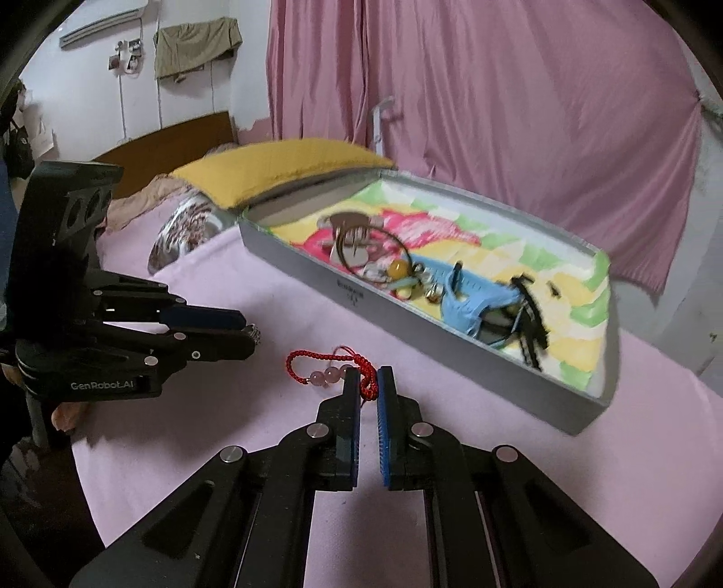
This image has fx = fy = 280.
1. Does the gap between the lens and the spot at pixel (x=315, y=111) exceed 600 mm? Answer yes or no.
yes
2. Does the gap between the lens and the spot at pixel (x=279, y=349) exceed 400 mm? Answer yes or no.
no
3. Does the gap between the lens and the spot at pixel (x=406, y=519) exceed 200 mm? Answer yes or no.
no
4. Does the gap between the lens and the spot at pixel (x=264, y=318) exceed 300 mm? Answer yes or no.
no
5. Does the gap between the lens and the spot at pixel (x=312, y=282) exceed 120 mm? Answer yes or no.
yes
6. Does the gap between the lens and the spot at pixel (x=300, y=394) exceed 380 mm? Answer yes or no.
no
